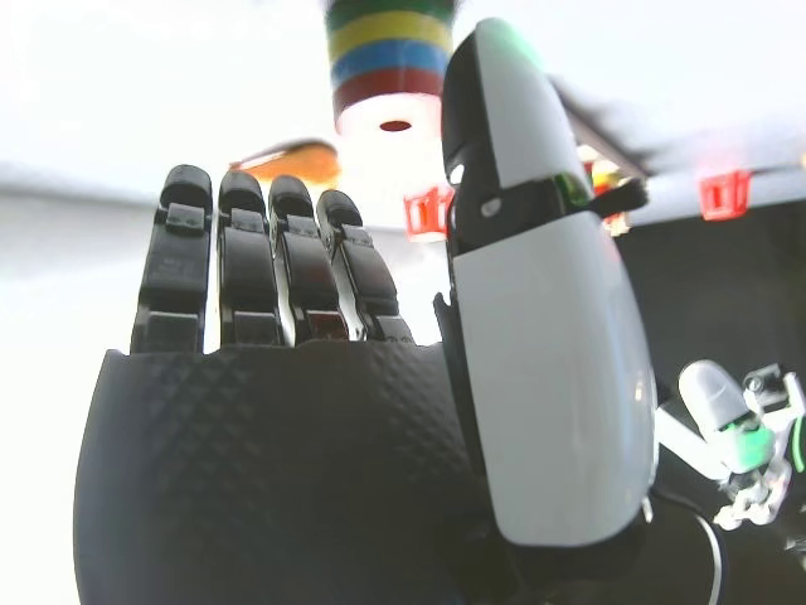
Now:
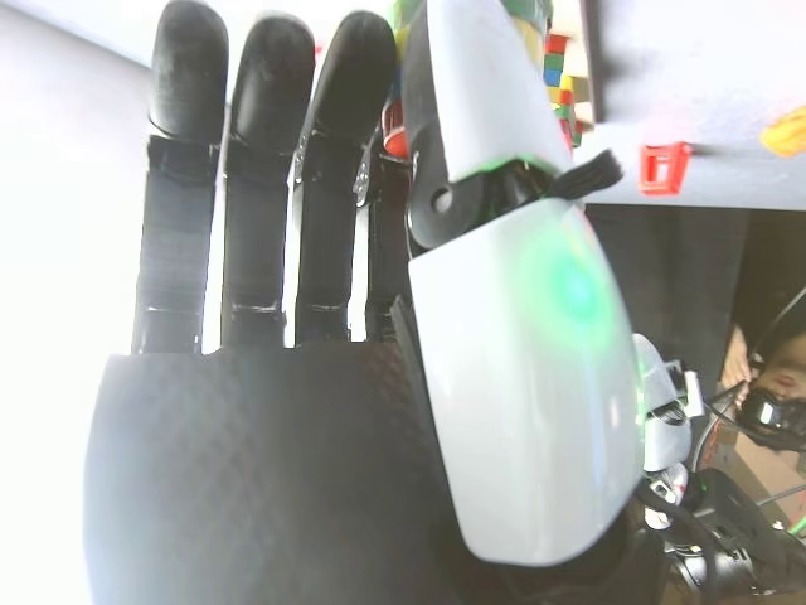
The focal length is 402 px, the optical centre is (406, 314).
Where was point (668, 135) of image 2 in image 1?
[718, 170]
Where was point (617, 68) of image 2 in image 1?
[647, 152]
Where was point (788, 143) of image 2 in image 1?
out of view
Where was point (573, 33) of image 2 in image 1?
[595, 158]
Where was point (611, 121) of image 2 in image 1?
[659, 175]
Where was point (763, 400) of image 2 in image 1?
out of view
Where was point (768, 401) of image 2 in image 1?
out of view
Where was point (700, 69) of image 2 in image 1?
[716, 138]
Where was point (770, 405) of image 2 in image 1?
out of view
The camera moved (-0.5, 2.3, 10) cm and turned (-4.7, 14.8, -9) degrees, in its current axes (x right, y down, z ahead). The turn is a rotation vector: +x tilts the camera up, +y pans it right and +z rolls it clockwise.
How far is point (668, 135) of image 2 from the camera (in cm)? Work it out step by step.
Same point in image 1: (718, 170)
Lens distortion: too large to triangulate
Estimated depth: about 34.1 cm
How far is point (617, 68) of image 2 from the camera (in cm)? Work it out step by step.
Same point in image 1: (647, 152)
Lens distortion: too large to triangulate
Estimated depth: about 24.0 cm
